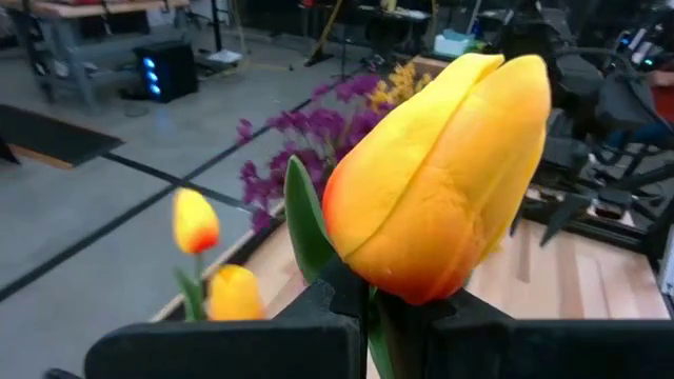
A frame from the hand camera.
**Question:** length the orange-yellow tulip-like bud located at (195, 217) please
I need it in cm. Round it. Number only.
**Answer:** 5

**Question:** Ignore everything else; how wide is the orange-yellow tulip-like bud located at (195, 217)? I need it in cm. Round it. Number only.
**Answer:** 3

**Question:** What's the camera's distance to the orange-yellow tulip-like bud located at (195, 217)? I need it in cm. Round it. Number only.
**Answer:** 25

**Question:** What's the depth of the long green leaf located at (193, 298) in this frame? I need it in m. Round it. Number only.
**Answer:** 0.26

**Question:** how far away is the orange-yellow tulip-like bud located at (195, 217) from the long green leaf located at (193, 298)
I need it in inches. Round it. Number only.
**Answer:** 3

